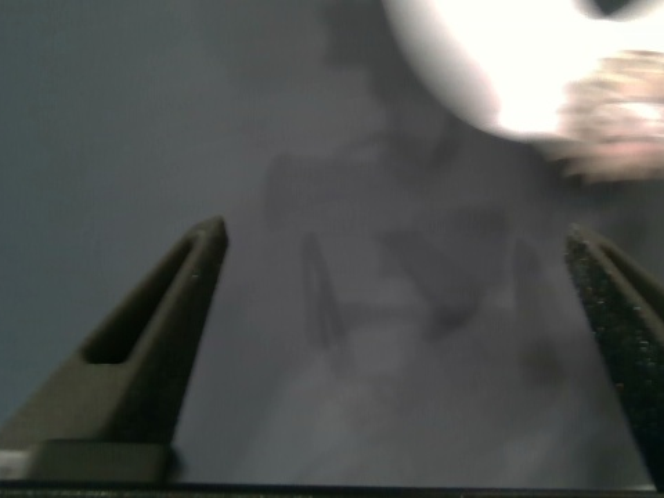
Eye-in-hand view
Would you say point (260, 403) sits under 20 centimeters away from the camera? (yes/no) No.
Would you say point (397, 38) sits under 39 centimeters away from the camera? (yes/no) Yes.
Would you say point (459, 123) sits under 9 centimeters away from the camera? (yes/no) No.
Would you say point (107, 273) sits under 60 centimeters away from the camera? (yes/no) Yes.
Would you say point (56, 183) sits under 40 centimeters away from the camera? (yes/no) Yes.
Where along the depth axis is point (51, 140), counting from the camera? 8.5 inches.
